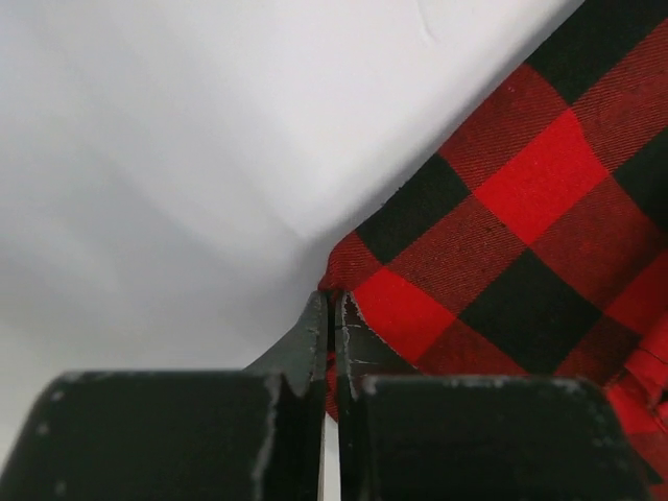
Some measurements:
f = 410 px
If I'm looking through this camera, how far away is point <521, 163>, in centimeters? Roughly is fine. That's 14 centimeters.
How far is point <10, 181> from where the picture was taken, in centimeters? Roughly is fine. Roughly 14 centimeters.
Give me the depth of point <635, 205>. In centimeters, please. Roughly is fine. Looks like 15 centimeters.
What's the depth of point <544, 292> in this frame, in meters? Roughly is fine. I'd estimate 0.15 meters.
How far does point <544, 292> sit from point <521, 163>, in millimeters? approx 51 millimeters
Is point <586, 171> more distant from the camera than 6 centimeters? yes
